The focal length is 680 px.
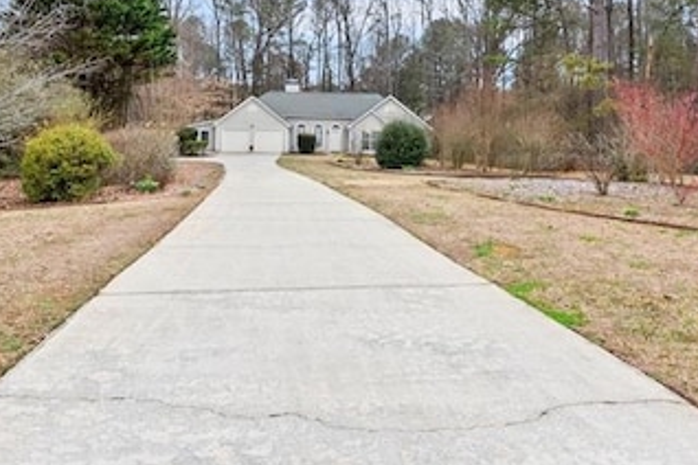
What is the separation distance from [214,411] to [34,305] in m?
2.52

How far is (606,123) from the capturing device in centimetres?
2496

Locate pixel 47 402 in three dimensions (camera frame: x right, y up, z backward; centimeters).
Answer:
(-142, -78, -330)

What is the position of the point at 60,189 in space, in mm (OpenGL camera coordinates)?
(-5726, 890, -13405)

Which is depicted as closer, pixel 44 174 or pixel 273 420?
pixel 273 420

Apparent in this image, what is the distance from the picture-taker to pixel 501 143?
2398cm

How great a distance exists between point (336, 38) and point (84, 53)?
3071cm

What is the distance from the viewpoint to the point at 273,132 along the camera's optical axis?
42940mm

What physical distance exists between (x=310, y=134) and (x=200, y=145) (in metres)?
7.82

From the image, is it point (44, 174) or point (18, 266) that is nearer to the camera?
point (18, 266)

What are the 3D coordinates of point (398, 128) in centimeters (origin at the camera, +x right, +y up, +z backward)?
(194, 424, -2702)

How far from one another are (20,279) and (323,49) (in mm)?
46209

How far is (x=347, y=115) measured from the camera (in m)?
44.2

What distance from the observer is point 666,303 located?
5.38 meters

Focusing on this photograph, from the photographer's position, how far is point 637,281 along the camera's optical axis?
615 cm

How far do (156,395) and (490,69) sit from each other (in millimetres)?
32123

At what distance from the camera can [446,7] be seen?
135 ft

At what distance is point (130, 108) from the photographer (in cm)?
2406

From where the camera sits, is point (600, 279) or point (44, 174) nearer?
point (600, 279)

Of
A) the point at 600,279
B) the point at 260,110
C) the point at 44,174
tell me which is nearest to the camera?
the point at 600,279

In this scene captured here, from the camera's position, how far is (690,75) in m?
29.9

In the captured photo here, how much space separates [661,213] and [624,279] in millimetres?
6188

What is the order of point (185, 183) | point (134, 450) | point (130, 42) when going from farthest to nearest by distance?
point (130, 42) → point (185, 183) → point (134, 450)
